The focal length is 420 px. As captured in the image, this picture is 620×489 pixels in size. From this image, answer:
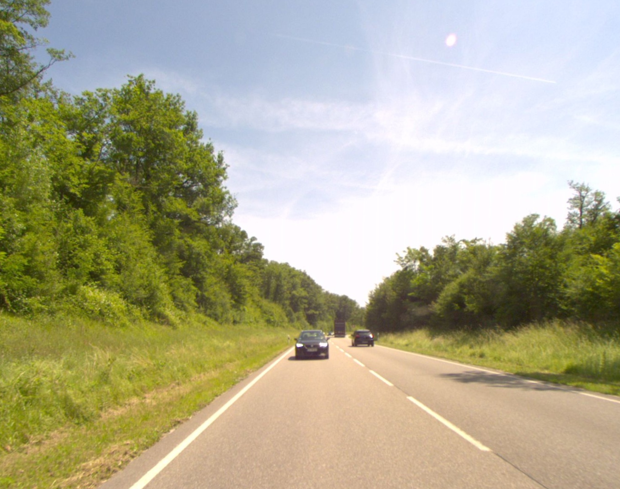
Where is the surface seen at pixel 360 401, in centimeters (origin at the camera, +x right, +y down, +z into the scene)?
(114, 351, 888)

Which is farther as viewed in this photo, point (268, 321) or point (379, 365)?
point (268, 321)

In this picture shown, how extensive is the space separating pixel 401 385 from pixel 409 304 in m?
42.1

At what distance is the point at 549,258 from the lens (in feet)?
83.9

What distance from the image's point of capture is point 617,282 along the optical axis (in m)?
18.2

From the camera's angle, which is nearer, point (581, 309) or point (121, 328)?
point (121, 328)

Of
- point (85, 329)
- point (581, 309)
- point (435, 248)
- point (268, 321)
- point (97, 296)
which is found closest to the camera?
point (85, 329)

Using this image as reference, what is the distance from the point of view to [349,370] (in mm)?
15530

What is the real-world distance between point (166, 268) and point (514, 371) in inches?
978

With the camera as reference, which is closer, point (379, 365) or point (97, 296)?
point (379, 365)

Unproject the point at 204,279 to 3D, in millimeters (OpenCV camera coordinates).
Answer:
(-11710, 3946, 46575)

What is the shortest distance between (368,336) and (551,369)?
19.6 metres

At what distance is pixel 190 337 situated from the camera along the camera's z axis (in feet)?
84.3

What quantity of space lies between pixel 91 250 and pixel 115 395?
54.1 feet

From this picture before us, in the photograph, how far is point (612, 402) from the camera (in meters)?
8.27

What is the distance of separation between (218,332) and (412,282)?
2597 cm

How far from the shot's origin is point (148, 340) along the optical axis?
1957 cm

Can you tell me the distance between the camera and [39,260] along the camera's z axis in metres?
14.8

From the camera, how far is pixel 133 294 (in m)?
23.2

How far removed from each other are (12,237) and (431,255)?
5137 centimetres

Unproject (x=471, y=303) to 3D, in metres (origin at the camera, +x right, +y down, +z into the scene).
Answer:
(13.65, 4.98, 34.83)

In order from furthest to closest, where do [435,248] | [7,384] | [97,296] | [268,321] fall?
[268,321] → [435,248] → [97,296] → [7,384]

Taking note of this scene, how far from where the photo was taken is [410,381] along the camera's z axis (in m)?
12.1
